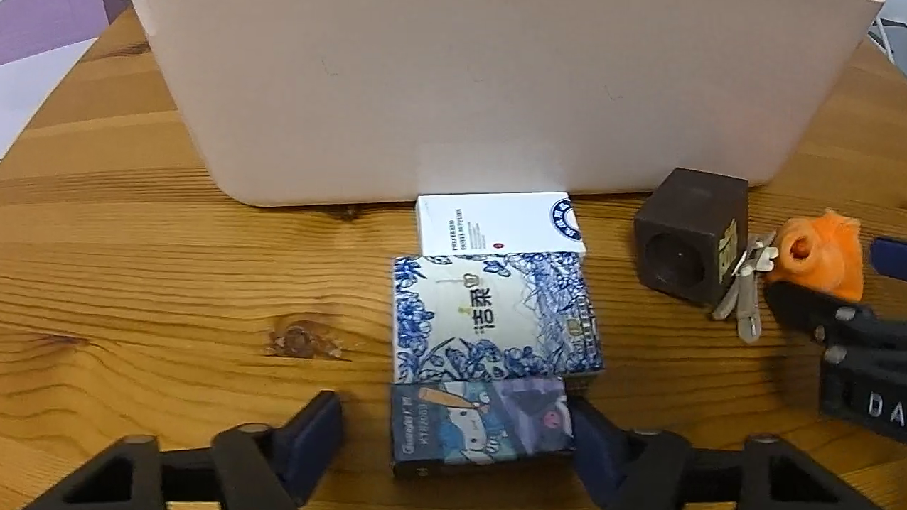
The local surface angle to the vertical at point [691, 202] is 67 deg.
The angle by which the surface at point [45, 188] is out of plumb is 90 deg.
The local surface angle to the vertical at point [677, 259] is 1 deg.
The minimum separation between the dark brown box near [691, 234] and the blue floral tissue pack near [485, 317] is 25 millimeters.
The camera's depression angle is 52 deg.
